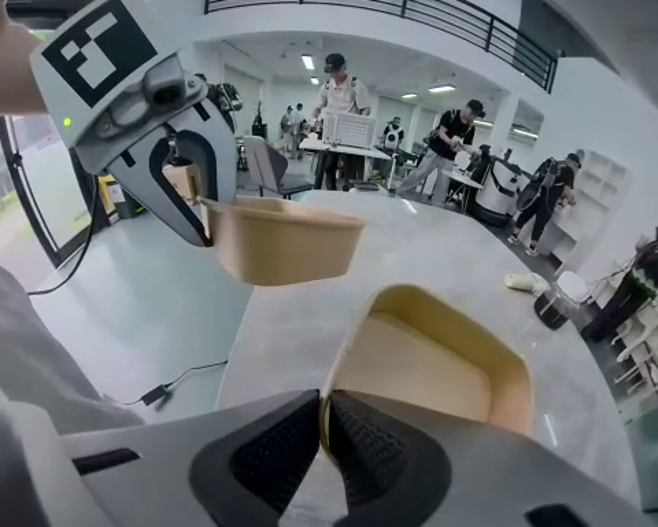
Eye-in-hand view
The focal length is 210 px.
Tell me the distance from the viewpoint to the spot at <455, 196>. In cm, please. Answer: Around 319.6 cm
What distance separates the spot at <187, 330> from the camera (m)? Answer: Around 1.062 m
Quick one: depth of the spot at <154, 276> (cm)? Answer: Around 138.4 cm
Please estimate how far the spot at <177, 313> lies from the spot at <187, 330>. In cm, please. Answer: Around 17.5 cm
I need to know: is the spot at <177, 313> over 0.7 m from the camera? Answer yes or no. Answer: Yes
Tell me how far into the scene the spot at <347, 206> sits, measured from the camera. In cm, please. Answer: Around 58.6 cm
